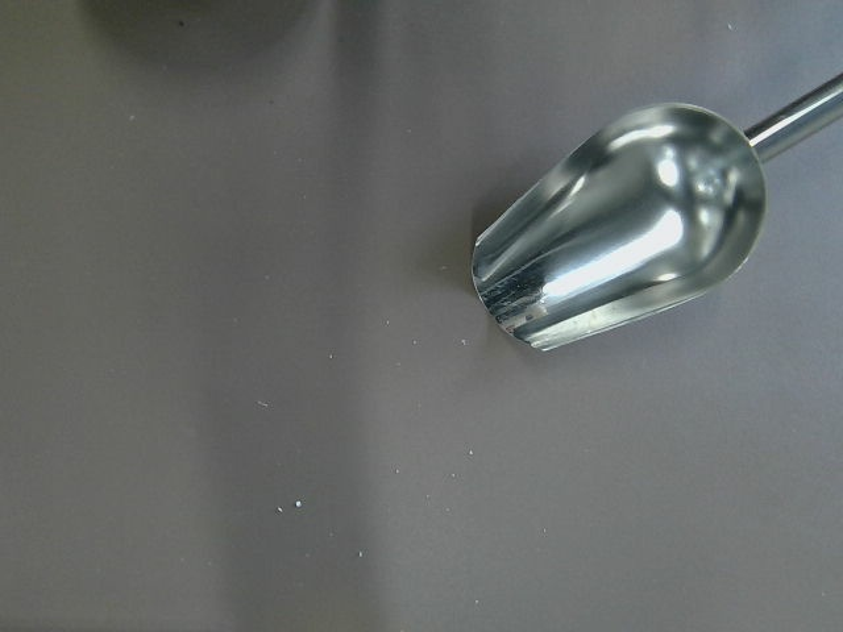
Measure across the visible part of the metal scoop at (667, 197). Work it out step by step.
Actual size ≈ 9.6 cm
Edge pixels: (620, 119), (719, 282)
Size in pixels = √((719 - 620)² + (282 - 119)²) = 191 px
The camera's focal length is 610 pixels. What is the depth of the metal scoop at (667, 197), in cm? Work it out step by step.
Distance = focal length · actual size / size in pixels = 610 · 9.6 / 191 = 30.7 cm
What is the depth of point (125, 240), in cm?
34.0
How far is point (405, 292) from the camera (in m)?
0.340
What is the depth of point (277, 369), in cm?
34.3
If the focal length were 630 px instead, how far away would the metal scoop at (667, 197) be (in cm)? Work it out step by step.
Distance = focal length · actual size / size in pixels = 630 · 9.6 / 191 = 31.7 cm
